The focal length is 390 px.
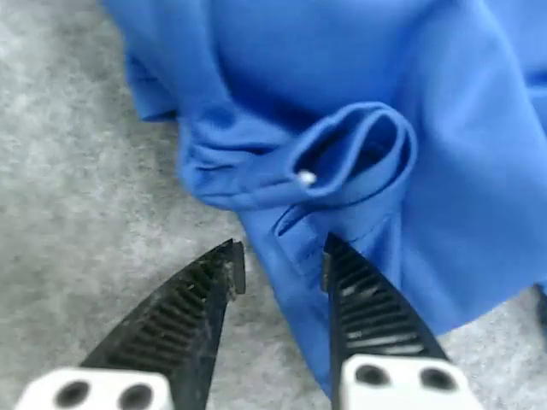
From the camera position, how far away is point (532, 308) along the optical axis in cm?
16.0

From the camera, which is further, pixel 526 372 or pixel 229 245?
pixel 526 372

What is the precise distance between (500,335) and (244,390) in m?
0.109

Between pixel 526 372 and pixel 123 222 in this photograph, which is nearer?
pixel 123 222

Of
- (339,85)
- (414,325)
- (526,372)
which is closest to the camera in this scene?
(414,325)

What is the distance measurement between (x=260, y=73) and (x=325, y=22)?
0.069ft

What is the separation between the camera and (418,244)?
126 mm

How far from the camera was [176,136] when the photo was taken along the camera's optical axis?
0.127 meters

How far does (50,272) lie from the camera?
5.22 inches

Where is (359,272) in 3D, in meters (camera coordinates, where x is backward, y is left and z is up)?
(-0.110, -0.026, -0.021)

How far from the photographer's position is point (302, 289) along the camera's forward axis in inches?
5.35

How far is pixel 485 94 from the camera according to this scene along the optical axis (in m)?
0.107

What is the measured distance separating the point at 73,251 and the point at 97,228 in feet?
0.037

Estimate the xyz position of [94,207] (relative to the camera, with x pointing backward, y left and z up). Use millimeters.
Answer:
(-129, 58, -2)

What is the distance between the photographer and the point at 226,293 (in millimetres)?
119

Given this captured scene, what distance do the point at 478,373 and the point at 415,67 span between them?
0.448 ft

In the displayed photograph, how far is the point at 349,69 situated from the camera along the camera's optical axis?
0.109m

